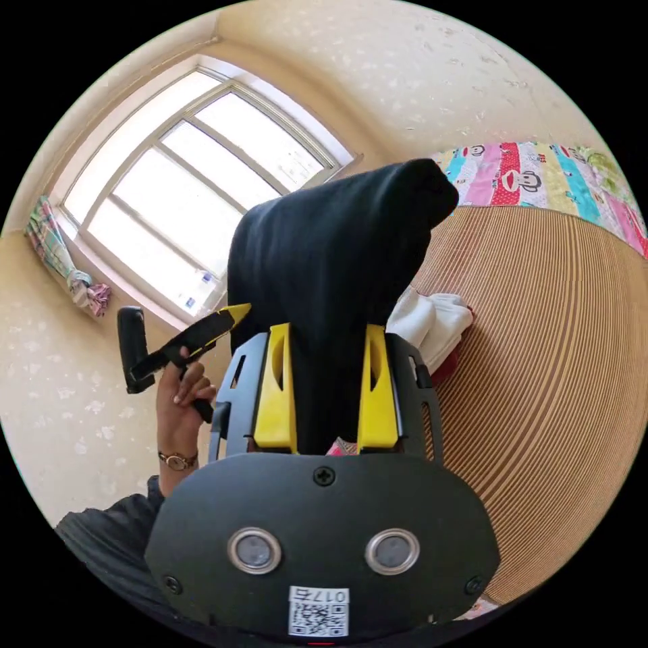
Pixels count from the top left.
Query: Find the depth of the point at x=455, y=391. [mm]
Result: About 260 mm from the camera.
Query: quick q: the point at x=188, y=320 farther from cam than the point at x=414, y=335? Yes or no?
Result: yes
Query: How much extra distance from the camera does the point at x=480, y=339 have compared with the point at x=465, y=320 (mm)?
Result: by 43 mm
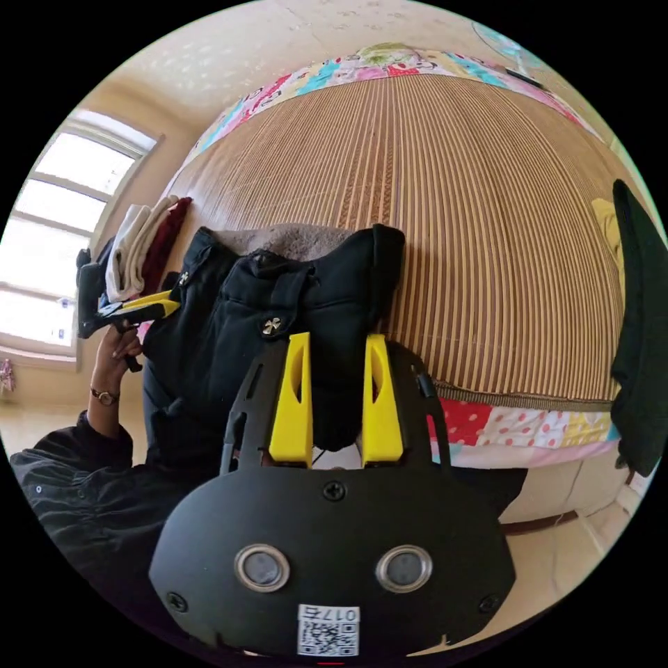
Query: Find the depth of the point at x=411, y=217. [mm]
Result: About 159 mm from the camera.
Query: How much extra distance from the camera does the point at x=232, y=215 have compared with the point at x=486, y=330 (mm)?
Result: by 144 mm
